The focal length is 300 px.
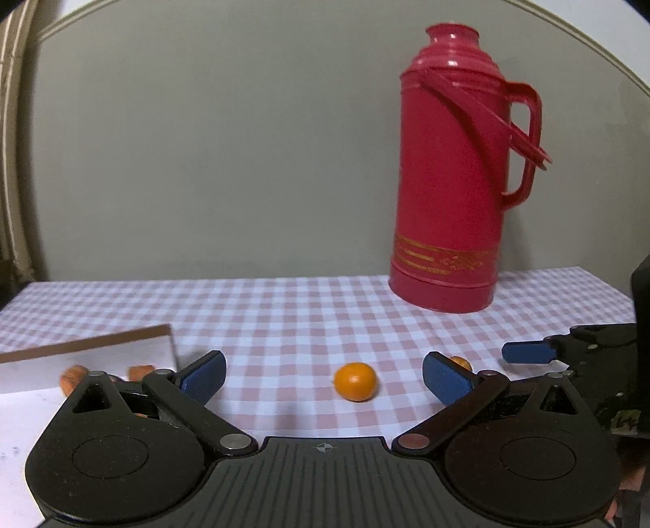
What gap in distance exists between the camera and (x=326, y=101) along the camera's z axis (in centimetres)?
38.8

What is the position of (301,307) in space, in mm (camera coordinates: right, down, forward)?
(-29, 33, 365)

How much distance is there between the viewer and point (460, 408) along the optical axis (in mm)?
74

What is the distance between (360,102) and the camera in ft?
1.28

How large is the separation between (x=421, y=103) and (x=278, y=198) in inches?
9.70

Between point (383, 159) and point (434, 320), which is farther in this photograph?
point (383, 159)

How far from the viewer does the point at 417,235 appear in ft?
1.15

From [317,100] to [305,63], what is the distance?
0.07m

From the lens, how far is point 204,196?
0.43m

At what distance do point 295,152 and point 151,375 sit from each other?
39.3cm

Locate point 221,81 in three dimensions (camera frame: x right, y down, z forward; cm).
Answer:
(-15.5, -29.6, 36.3)

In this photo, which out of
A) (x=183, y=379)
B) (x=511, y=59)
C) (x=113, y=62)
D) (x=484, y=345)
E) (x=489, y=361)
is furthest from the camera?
(x=511, y=59)

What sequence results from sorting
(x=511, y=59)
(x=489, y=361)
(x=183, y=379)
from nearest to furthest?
(x=183, y=379), (x=489, y=361), (x=511, y=59)

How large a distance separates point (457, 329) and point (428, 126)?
0.23m

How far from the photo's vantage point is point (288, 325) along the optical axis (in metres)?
0.33

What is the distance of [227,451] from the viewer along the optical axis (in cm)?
5.8

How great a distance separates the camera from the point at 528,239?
48.5cm

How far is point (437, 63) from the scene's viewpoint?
25.9cm

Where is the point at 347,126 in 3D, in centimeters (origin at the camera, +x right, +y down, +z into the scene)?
(3.2, -22.4, 40.5)

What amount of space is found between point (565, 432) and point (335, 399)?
0.19 meters

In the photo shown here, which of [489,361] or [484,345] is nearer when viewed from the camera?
[489,361]

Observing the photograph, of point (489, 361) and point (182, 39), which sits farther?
point (182, 39)

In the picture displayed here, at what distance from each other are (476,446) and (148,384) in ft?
0.32
